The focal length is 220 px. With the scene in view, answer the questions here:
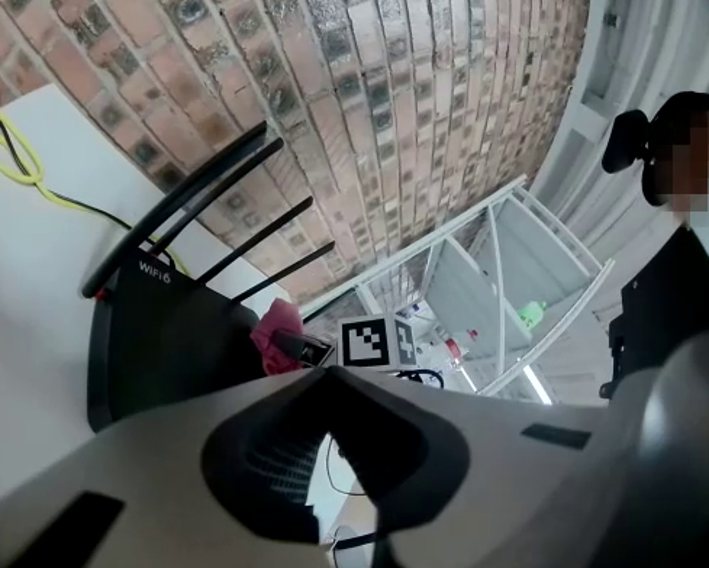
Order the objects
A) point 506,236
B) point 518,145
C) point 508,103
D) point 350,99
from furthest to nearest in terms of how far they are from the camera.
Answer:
point 506,236
point 518,145
point 508,103
point 350,99

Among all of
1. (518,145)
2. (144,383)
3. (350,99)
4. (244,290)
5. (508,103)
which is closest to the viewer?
(144,383)

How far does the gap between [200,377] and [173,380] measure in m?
0.04

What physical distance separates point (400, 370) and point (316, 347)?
107mm

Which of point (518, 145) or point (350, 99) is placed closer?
point (350, 99)

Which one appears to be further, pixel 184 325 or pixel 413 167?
pixel 413 167

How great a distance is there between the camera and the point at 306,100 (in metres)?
0.30

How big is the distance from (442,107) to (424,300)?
1.51 m

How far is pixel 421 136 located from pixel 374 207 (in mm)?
242

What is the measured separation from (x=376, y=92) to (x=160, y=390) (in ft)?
1.83

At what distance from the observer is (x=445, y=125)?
0.50 metres

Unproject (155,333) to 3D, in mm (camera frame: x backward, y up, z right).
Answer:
(-149, -51, -174)

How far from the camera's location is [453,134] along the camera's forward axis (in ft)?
1.76

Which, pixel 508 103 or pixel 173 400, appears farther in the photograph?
pixel 508 103

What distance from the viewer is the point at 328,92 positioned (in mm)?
304

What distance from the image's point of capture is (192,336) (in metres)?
0.19

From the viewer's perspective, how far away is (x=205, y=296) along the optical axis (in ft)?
0.81

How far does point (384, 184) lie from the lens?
58.1 cm

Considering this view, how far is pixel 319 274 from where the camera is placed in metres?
0.81

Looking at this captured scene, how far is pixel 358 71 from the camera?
29.3 cm

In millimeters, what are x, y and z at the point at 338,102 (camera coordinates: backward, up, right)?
(-329, 341, -21)

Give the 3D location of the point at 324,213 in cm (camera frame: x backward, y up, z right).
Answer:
(-55.9, 18.8, -8.0)

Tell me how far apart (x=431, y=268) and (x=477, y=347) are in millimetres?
529
